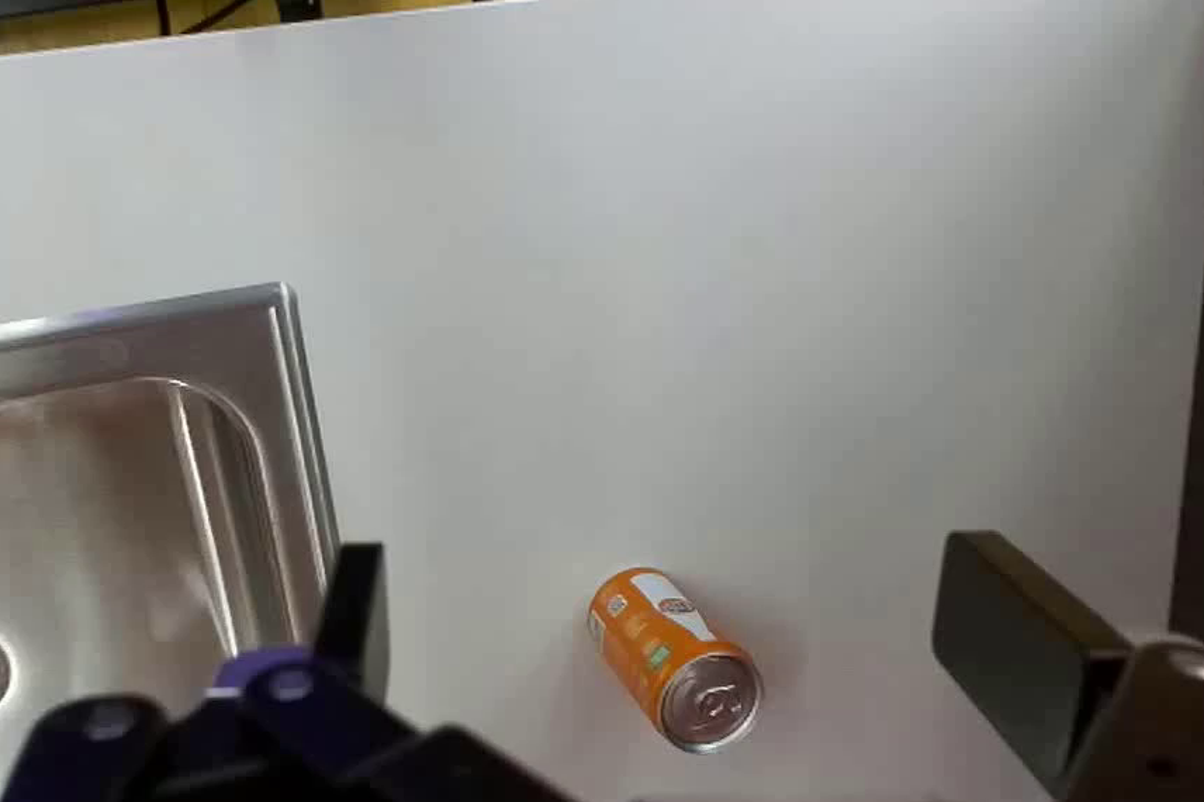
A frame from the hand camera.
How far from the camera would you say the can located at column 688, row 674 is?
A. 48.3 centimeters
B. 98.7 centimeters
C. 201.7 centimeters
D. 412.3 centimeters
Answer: A. 48.3 centimeters
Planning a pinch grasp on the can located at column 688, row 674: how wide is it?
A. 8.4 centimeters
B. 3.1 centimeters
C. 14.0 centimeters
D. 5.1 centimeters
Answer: D. 5.1 centimeters
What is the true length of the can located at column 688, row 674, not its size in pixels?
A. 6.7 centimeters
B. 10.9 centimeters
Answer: B. 10.9 centimeters
